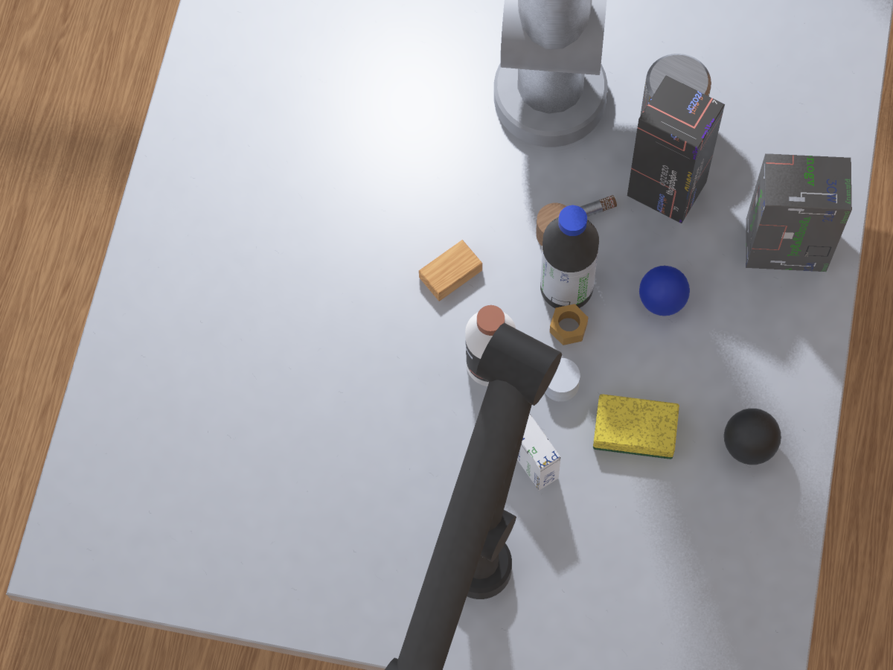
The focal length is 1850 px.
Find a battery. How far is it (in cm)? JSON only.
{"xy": [600, 205], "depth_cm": 214.6}
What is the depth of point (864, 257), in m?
3.01
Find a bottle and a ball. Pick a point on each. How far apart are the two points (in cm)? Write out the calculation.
Bottle: at (568, 258), depth ≈ 198.9 cm
Ball: at (664, 290), depth ≈ 206.0 cm
Offset in the image plane ≈ 11.5 cm
Depth offset = 206.0 - 198.9 = 7.1 cm
Distance = √(offset in the image plane² + depth offset²) = √(11.5² + 7.1²) = 13.5 cm
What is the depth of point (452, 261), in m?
2.11
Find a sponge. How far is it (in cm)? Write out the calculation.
Pixel: (636, 426)
Edge pixels: (596, 421), (676, 431)
Size in pixels = √((676 - 596)² + (431 - 421)²) = 81 px
Real size ≈ 8.8 cm
Depth = focal length × real size / size in pixels = 1850 × 8.8 / 81 = 201.0 cm
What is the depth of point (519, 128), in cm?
216.7
